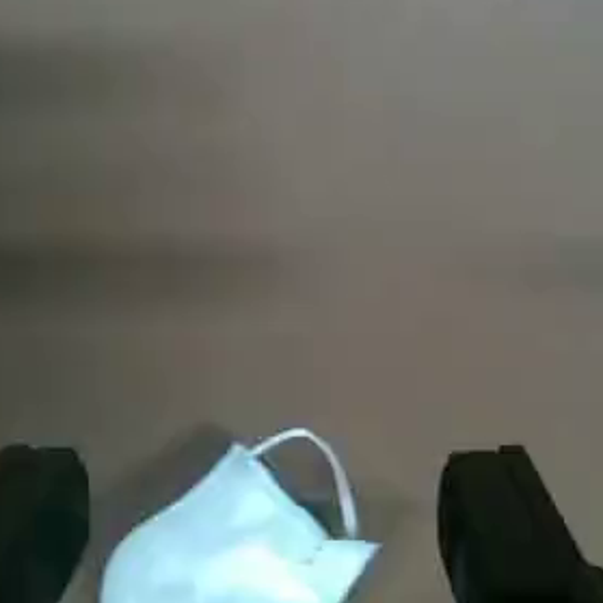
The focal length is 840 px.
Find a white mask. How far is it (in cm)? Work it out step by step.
Location: (223, 588)
Endpoints: (106, 570), (364, 570)
Apparent size = 364 - 106 = 258 px
Physical size ≈ 12.7 cm
Depth = focal length * physical size / apparent size = 840 * 12.7 / 258 = 41.3 cm
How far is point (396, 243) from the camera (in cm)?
40.3
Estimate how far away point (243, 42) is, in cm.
37.1
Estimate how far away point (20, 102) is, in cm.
37.3
